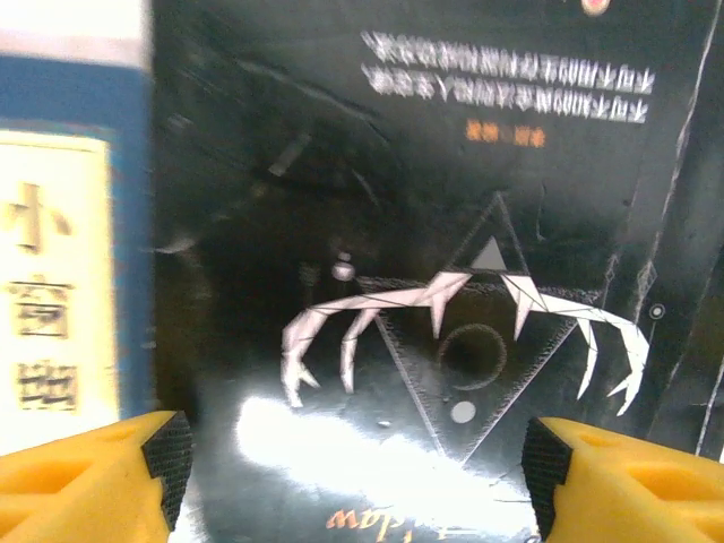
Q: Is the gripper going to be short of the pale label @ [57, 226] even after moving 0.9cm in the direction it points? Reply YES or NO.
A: YES.
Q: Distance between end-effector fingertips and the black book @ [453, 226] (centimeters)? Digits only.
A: 5.0
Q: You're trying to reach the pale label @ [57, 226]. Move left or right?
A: left
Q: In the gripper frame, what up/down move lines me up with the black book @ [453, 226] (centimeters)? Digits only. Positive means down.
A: -3.9
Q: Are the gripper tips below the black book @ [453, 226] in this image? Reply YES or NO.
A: YES.
